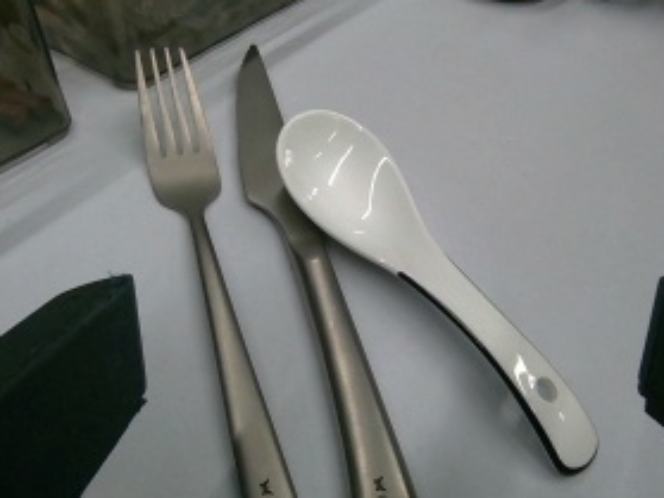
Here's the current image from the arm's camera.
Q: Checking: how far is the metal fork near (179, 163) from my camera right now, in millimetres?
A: I'd say 187 millimetres.
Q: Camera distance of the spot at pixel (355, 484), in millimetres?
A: Its depth is about 120 millimetres.
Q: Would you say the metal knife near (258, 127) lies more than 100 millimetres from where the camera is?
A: yes
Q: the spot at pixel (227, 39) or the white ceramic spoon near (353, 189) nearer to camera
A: That would be the white ceramic spoon near (353, 189).
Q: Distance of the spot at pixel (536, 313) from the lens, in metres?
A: The depth is 0.163 metres.
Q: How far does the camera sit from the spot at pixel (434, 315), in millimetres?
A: Close to 159 millimetres.
